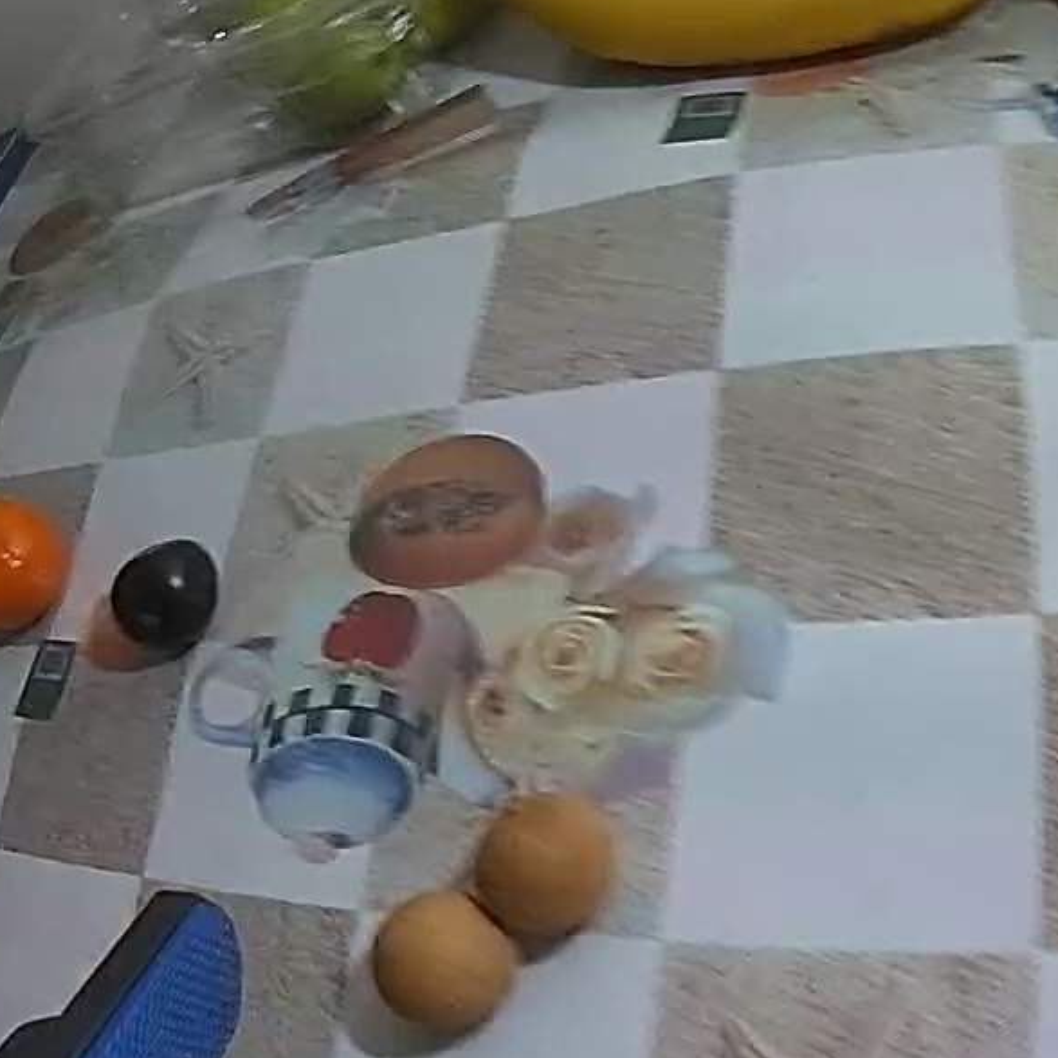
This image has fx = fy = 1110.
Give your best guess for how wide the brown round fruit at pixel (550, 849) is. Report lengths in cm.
3 cm
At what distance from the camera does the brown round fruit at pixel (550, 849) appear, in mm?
182 mm
